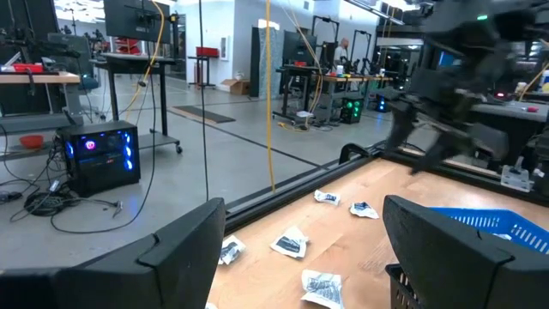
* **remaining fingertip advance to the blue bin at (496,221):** 25.5 centimeters
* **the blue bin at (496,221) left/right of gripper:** right
